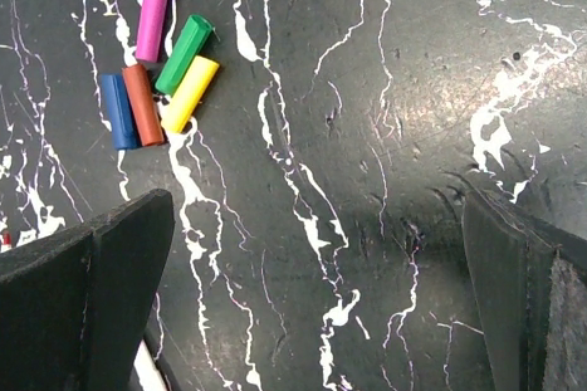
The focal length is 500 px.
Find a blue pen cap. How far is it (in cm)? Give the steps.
Pixel: (115, 94)
Edge pixels: (111, 75), (127, 149)
Size in the image = √((127 − 111)² + (149 − 75)²) = 76 px
True size ≈ 3.9 cm
Distance = focal length × true size ÷ size in the image = 500 × 3.9 ÷ 76 = 25.7 cm
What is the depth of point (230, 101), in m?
0.247
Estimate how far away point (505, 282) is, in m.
0.112
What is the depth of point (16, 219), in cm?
28.8
